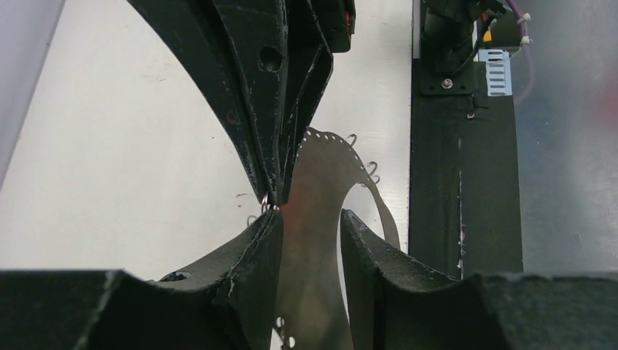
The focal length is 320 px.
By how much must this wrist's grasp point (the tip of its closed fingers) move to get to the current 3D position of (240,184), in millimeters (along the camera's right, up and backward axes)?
(-106, 8, -317)

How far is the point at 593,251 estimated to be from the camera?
1.164ft

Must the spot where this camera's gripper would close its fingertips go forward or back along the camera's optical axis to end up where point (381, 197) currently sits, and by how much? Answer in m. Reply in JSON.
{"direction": "forward", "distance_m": 0.269}

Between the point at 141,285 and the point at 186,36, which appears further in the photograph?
the point at 186,36

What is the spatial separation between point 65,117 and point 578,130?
0.82 m

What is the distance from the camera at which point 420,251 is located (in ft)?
1.29

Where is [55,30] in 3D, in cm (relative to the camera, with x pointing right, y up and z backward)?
(-54.1, 30.9, -65.6)

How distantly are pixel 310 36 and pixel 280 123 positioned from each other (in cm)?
4.2

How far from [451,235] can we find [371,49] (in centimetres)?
29.0

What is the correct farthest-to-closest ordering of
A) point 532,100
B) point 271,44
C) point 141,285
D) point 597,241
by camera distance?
1. point 532,100
2. point 597,241
3. point 271,44
4. point 141,285

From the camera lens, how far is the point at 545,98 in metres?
0.41

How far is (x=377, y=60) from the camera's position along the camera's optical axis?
1.543 ft

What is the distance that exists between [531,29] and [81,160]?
0.74 metres

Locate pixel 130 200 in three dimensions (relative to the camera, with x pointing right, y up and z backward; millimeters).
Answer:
(-293, -36, -502)

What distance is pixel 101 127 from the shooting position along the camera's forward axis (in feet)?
1.83

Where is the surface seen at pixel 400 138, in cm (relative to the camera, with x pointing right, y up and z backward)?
(11.9, 5.4, -43.3)

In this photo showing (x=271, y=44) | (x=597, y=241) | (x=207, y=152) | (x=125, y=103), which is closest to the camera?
(x=271, y=44)

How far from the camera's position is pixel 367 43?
481 millimetres

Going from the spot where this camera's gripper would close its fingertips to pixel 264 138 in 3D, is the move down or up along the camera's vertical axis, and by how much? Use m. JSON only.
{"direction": "up", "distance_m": 0.035}

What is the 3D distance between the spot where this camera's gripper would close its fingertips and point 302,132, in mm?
44

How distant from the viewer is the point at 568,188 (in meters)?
0.38

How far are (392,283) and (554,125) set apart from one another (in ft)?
1.49

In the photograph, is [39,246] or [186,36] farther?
[39,246]

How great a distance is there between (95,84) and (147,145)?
0.628 ft

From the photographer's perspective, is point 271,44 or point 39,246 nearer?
point 271,44

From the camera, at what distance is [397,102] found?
1.466 feet

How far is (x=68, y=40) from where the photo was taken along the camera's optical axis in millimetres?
638
